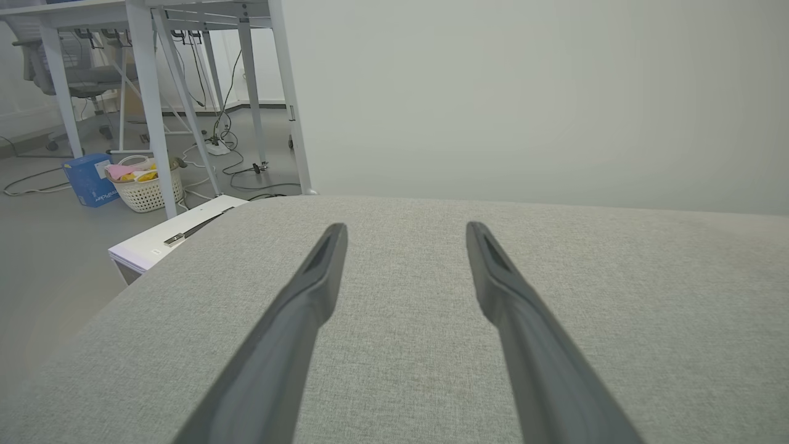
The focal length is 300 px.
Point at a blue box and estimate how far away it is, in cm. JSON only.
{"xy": [94, 189], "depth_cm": 128.1}
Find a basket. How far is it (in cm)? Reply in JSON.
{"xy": [140, 193], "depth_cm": 120.4}
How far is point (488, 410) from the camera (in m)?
0.201
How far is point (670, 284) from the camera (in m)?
0.290
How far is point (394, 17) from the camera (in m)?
0.567
